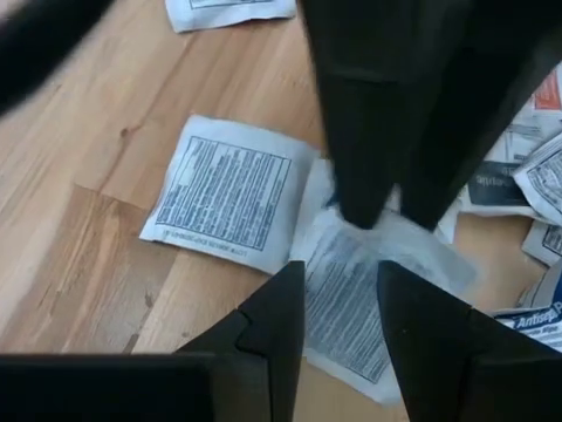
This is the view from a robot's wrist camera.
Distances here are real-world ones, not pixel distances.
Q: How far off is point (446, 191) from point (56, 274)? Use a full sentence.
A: The segment joining point (56, 274) and point (446, 191) has a length of 4.5 in.
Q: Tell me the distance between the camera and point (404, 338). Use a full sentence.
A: The range from the camera to point (404, 338) is 3.2 in.
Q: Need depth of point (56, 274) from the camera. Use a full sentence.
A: Judging by eye, point (56, 274) is 4.5 in from the camera.
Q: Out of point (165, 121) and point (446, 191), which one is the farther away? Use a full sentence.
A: Of point (165, 121) and point (446, 191), the one sitting further away is point (165, 121).
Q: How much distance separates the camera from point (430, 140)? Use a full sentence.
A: From the lens, point (430, 140) is about 3.8 in away.
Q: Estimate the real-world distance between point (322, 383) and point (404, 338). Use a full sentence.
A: Point (322, 383) and point (404, 338) sit about 1.4 in from each other.
